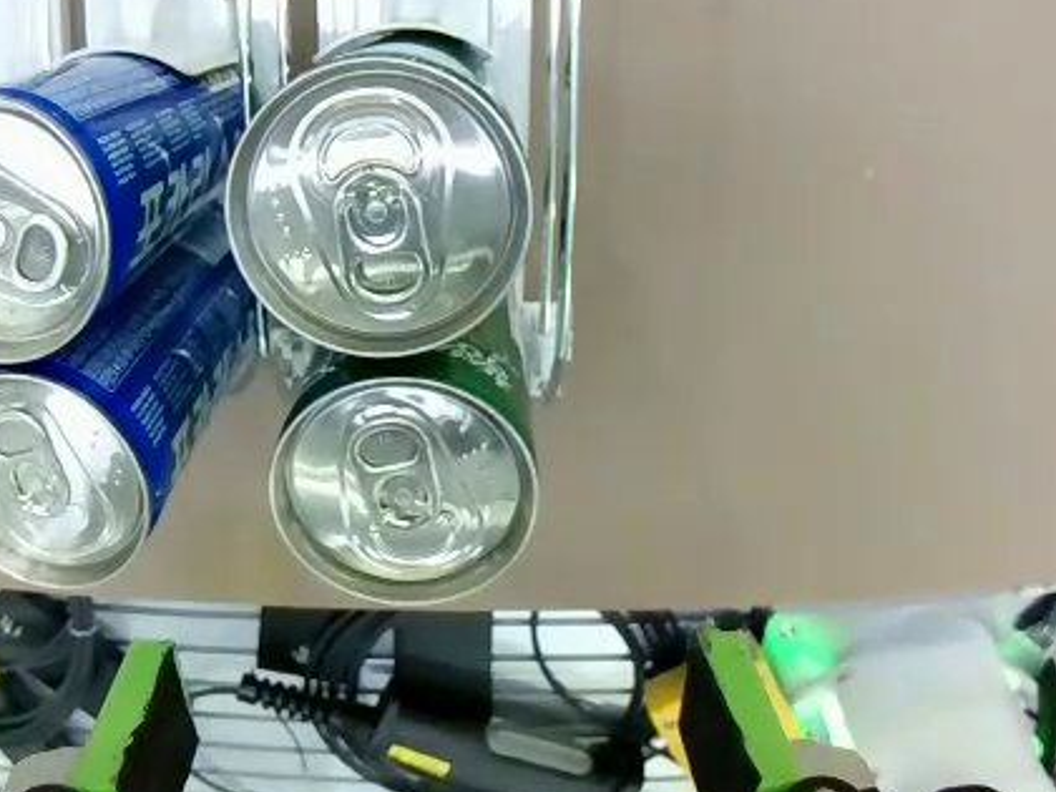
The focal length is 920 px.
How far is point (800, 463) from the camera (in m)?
0.33
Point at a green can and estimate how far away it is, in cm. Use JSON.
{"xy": [401, 471], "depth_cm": 16.9}
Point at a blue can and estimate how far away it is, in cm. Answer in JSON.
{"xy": [61, 451], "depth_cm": 16.9}
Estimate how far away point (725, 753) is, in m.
0.11
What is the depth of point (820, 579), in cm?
35.3
